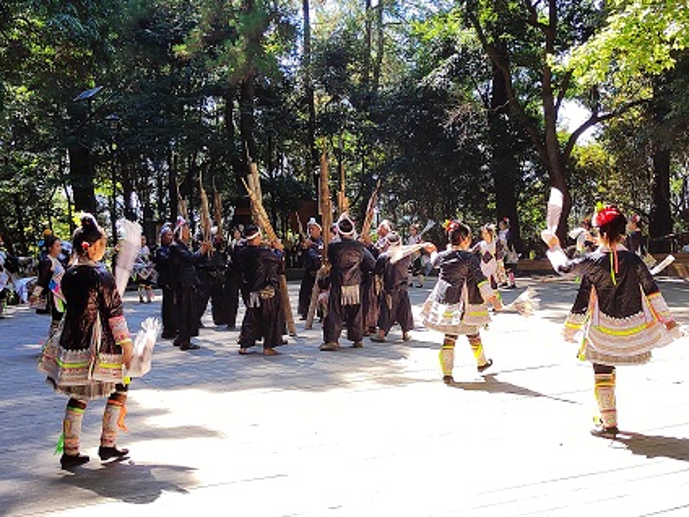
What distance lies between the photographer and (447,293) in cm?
849

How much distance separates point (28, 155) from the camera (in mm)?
26887

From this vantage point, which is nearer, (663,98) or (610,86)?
(663,98)

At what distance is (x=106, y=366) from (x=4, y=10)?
46.3ft

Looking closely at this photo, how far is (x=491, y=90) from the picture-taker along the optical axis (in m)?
30.2

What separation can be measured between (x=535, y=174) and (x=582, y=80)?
13.9m

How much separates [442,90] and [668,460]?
2467cm

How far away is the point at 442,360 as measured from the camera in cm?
846

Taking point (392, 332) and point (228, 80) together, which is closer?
point (392, 332)

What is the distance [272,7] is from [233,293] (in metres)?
16.5

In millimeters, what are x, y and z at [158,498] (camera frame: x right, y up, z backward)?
(-1071, -1379, -4910)

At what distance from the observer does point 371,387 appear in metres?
8.27

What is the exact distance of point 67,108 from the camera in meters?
27.9

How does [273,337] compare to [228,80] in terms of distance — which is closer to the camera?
[273,337]

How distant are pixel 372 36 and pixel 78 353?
104 ft

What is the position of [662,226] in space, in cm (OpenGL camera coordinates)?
(960, 96, -2599)

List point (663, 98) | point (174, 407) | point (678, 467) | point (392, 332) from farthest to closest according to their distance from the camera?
point (663, 98), point (392, 332), point (174, 407), point (678, 467)

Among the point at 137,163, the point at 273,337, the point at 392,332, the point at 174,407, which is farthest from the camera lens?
the point at 137,163

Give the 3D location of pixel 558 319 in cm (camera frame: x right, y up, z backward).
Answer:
(352, -100, -1414)

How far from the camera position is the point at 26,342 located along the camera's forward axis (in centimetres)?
1326

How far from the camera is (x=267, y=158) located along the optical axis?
31.6 meters

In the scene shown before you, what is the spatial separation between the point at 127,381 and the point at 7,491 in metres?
1.04

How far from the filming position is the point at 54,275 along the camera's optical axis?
33.5 feet
